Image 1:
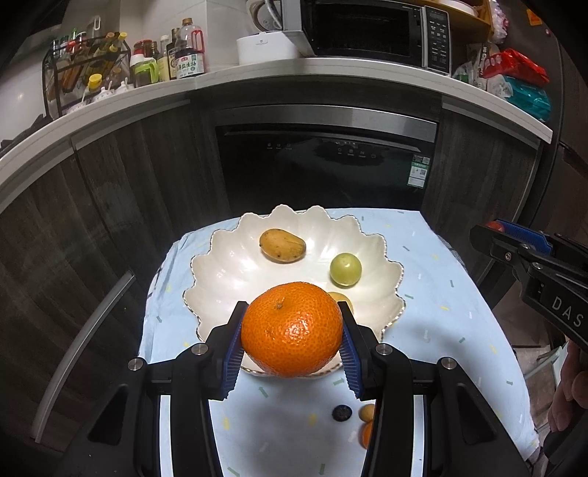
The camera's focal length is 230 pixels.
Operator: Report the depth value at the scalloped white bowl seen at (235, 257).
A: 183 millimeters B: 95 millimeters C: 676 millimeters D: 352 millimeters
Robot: D: 352 millimeters
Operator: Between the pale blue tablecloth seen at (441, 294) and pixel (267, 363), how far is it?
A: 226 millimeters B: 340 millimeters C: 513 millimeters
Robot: B: 340 millimeters
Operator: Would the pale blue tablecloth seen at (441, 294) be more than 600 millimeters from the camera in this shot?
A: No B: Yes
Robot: A: No
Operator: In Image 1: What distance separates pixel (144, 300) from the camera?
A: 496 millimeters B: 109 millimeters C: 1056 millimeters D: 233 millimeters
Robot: A: 496 millimeters
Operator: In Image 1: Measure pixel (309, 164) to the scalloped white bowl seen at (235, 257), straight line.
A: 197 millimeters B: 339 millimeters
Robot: B: 339 millimeters
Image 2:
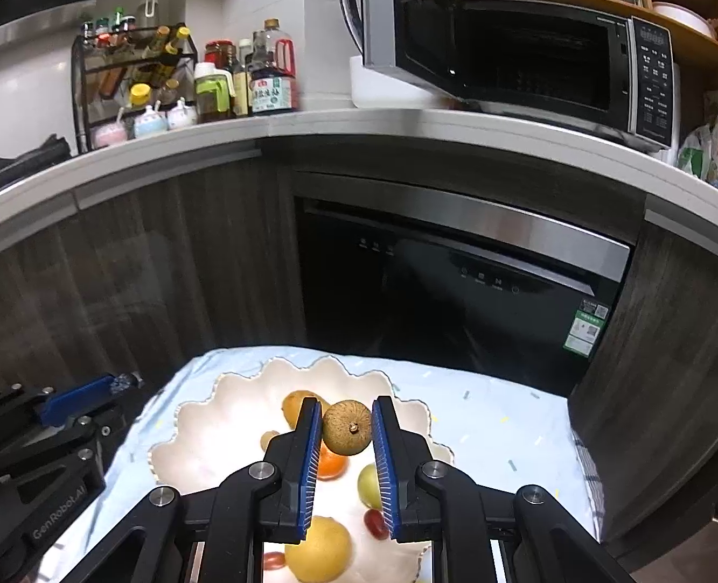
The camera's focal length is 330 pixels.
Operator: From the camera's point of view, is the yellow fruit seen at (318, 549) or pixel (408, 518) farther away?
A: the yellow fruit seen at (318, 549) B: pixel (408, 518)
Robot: A: the yellow fruit seen at (318, 549)
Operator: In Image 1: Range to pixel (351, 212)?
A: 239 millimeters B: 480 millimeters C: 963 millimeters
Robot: B: 480 millimeters
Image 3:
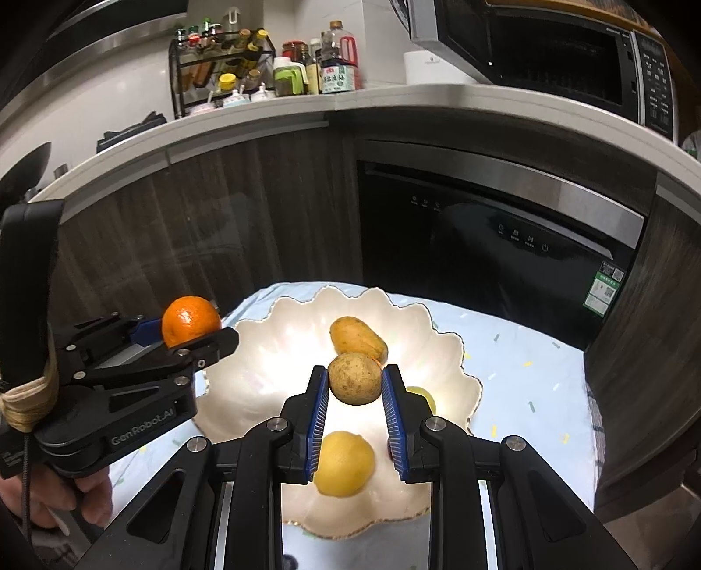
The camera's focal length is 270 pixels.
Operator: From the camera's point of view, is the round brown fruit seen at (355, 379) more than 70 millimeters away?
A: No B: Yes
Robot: B: Yes
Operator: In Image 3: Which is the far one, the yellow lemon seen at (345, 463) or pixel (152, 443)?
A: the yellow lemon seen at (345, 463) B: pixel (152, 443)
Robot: B: pixel (152, 443)
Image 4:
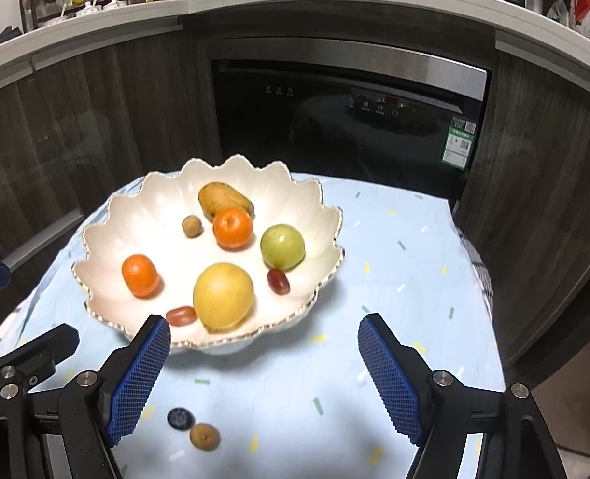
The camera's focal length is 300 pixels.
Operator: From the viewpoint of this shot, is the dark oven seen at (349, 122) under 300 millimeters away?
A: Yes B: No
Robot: B: No
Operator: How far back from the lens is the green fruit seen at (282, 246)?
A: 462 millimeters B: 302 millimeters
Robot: B: 302 millimeters
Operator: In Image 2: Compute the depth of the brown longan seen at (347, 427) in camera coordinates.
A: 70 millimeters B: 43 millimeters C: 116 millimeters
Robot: C: 116 millimeters
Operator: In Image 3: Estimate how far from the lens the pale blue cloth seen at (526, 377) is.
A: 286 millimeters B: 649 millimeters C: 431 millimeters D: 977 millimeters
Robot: A: 286 millimeters
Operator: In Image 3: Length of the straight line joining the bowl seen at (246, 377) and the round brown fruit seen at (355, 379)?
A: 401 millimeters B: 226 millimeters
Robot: B: 226 millimeters
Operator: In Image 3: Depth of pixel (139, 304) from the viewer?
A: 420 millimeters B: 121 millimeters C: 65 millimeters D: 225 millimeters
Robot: A: 420 millimeters
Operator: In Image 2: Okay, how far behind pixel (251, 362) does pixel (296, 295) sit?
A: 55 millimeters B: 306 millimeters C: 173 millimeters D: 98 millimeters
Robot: B: 306 millimeters
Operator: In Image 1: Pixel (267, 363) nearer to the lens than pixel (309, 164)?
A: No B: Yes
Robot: B: Yes
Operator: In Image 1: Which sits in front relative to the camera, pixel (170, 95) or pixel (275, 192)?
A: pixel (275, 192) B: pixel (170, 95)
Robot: B: pixel (170, 95)
